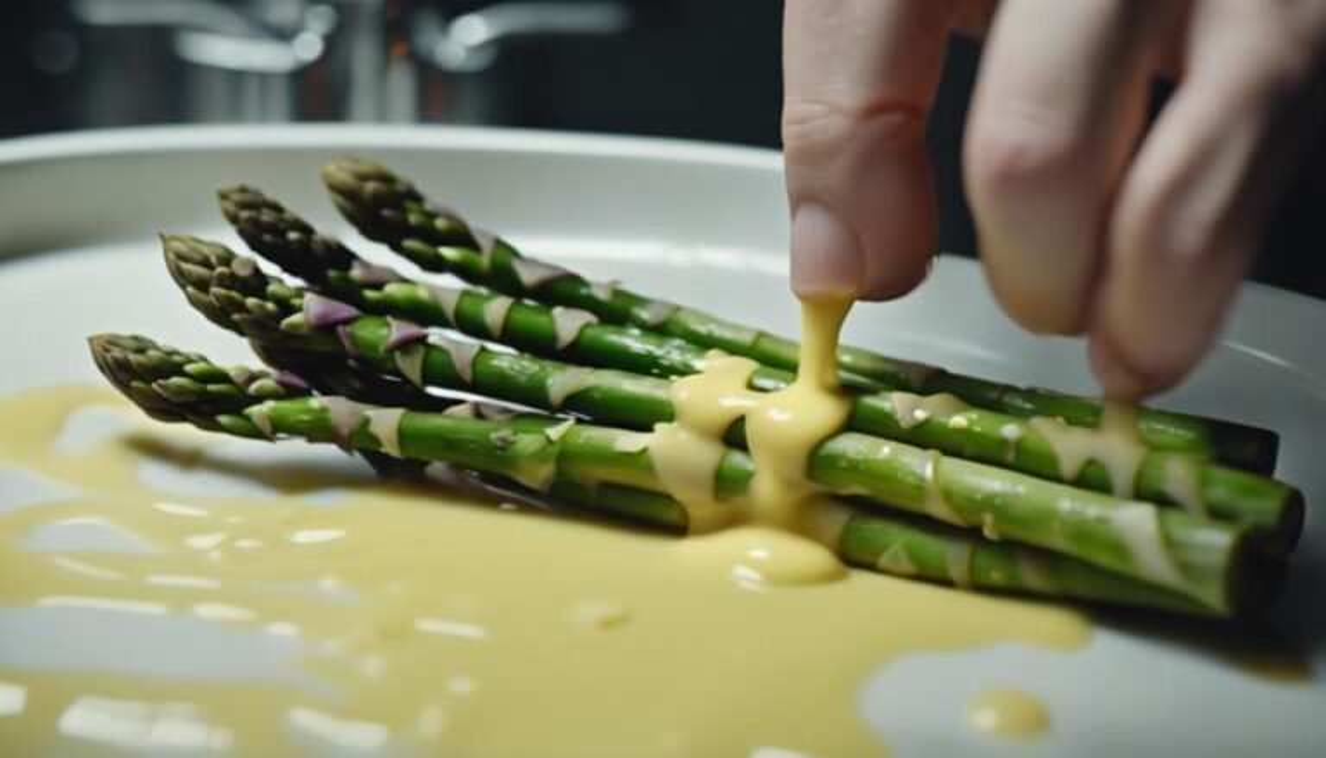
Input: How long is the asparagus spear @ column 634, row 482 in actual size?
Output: About 150 mm.
